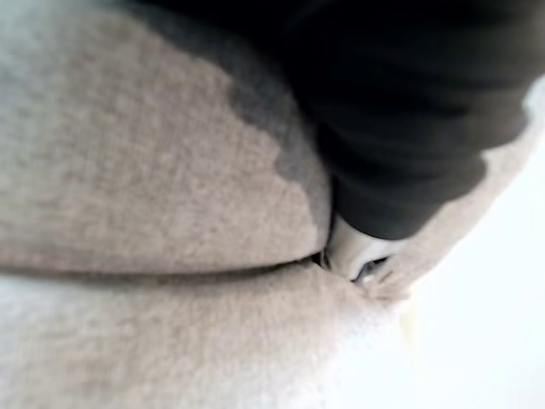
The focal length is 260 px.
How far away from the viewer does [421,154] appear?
0.054 m

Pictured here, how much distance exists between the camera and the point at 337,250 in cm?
8.1

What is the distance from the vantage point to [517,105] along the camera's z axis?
0.052 metres

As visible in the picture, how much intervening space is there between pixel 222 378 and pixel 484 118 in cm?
8.1

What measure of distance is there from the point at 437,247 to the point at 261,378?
63 millimetres

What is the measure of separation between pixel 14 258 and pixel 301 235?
0.206 feet

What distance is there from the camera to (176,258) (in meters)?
0.064

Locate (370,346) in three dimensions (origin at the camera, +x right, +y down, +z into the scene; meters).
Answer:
(0.031, 0.047, 0.090)

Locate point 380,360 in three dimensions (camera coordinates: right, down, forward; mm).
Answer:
(35, 52, 92)

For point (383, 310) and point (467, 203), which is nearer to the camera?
point (467, 203)

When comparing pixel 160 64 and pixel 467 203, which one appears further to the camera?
pixel 467 203

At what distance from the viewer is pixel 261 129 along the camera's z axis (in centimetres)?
6.0

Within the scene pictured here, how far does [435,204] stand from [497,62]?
0.032 m

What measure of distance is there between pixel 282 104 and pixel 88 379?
0.073 m

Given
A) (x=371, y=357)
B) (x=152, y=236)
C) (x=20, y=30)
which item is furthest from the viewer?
(x=371, y=357)

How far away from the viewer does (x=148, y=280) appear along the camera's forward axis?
2.54 inches

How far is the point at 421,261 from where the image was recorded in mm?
82

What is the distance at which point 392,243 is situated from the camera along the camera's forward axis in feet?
0.248

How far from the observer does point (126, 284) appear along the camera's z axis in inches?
2.44

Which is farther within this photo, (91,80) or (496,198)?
(496,198)

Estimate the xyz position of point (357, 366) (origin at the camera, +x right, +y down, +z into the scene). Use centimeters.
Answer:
(2.5, 5.0, 8.5)

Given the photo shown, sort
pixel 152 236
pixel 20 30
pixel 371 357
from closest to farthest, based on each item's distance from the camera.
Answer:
pixel 20 30
pixel 152 236
pixel 371 357
